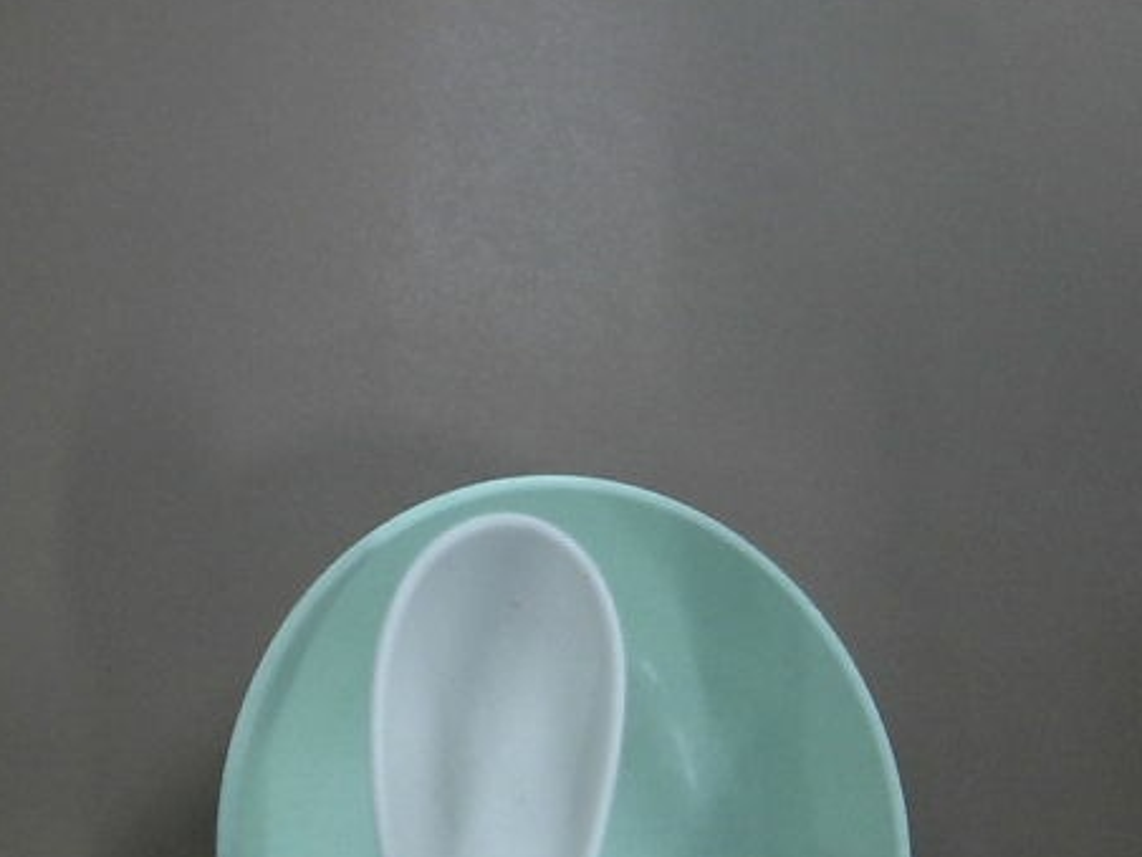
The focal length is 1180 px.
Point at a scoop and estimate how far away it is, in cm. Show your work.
Pixel: (501, 681)
Endpoints: (375, 805), (607, 805)
Apparent size = 607 - 375 = 232 px
Actual size ≈ 3.3 cm
Depth = focal length * actual size / apparent size = 1180 * 3.3 / 232 = 16.8 cm
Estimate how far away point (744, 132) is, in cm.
34.8
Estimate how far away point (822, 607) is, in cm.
30.7
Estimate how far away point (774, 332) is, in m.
0.329
